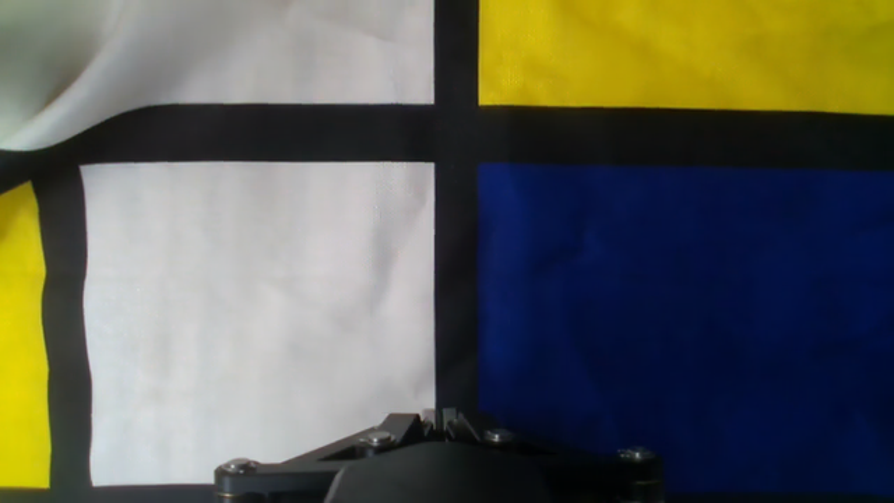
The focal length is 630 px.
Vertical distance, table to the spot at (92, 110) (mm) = 27
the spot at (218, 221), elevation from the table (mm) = 0
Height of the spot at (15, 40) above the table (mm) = 66
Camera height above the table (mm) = 301
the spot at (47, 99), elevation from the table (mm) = 38
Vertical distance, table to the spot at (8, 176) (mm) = 27
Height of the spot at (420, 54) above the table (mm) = 0
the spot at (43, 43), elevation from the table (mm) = 54
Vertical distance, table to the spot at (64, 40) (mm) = 48
